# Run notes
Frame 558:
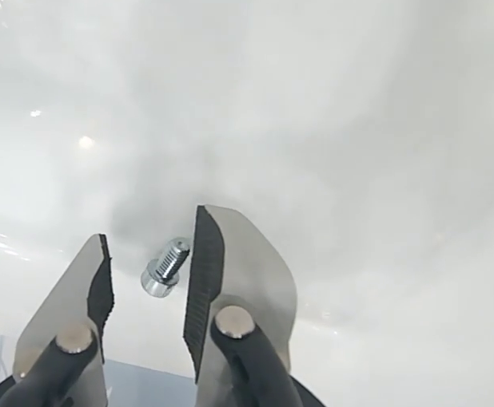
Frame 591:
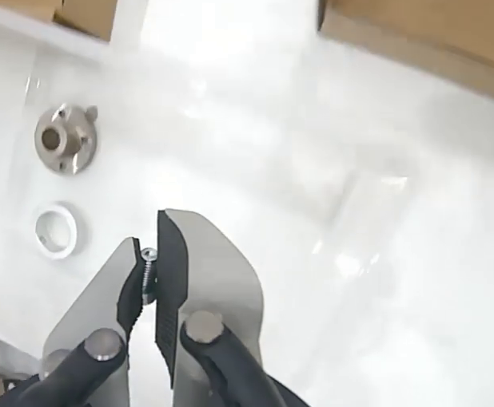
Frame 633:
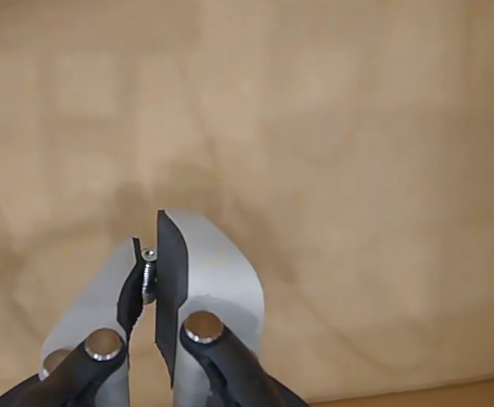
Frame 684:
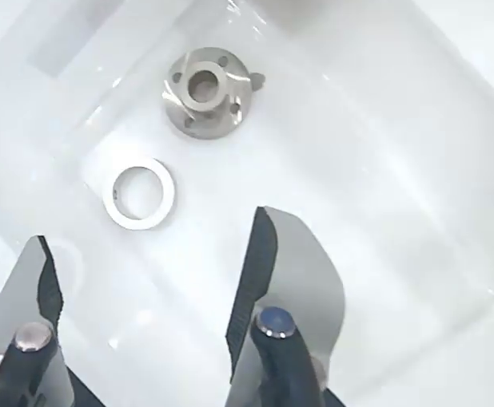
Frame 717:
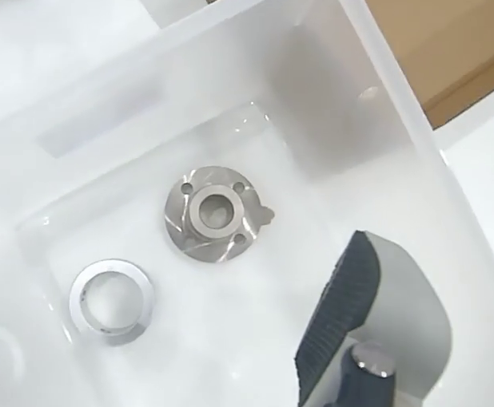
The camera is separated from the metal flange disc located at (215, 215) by 218 millimeters.
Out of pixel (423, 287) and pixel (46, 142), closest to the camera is pixel (423, 287).
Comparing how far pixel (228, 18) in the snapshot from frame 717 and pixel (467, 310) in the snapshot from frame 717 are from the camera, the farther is pixel (467, 310) in the snapshot from frame 717.
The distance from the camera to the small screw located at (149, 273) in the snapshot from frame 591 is 114 millimeters.
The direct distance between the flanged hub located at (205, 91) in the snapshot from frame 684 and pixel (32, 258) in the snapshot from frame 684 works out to 175 millimeters.
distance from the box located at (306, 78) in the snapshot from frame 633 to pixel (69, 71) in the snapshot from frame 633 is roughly 72 millimeters
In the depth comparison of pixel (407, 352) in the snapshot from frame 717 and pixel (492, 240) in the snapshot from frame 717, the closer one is pixel (407, 352) in the snapshot from frame 717.
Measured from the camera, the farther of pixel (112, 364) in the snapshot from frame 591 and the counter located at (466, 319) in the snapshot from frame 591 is the counter located at (466, 319) in the snapshot from frame 591.
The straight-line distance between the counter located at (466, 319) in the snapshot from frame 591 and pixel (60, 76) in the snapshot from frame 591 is 347 millimeters.
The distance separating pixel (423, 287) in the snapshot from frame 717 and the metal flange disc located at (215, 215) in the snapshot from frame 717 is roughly 140 millimeters.
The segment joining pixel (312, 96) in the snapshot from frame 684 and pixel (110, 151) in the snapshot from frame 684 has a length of 140 millimeters.
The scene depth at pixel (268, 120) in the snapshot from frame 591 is 277 millimeters.
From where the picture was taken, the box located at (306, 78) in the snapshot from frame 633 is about 120 millimeters away.
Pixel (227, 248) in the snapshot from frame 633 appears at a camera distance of 102 millimeters.
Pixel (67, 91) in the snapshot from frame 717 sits 131 millimeters from the camera.
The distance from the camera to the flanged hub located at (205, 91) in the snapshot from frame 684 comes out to 244 millimeters.
